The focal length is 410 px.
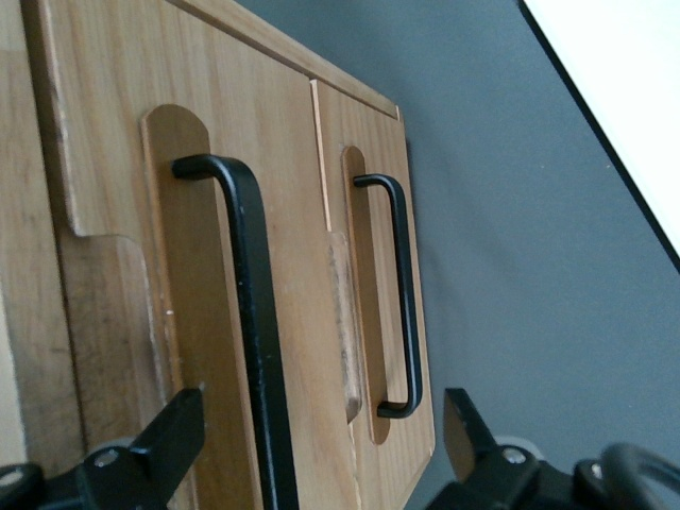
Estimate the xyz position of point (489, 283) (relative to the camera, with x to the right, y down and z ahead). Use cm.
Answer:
(13.2, 2.5, 37.5)

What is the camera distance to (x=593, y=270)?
333mm

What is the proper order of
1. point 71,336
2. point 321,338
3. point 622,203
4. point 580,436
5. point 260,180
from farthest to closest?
1. point 580,436
2. point 622,203
3. point 321,338
4. point 260,180
5. point 71,336

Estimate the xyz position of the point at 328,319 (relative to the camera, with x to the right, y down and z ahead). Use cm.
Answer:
(-1.0, 3.9, 24.9)

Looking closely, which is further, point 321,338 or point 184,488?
point 321,338

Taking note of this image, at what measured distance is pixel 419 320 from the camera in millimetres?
391

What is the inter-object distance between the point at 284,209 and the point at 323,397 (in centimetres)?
11.0

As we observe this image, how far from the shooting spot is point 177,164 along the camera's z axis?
0.15m

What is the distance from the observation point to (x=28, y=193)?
0.11m

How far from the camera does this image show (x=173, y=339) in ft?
0.48

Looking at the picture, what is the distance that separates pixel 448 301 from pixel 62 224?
33.4 cm

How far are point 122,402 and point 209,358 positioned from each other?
3.3 cm

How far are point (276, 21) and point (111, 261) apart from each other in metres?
0.41

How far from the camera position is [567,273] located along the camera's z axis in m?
0.34

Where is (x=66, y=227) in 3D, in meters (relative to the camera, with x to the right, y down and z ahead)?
(-0.086, -0.009, 0.125)

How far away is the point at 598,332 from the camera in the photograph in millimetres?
336

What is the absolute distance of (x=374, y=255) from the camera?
0.30 metres

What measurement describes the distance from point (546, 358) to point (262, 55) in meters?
0.33

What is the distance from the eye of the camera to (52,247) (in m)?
0.12

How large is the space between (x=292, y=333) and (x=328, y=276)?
4.9 cm

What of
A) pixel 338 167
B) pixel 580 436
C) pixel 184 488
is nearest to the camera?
pixel 184 488

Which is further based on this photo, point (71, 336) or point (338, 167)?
point (338, 167)

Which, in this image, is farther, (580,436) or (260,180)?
(580,436)
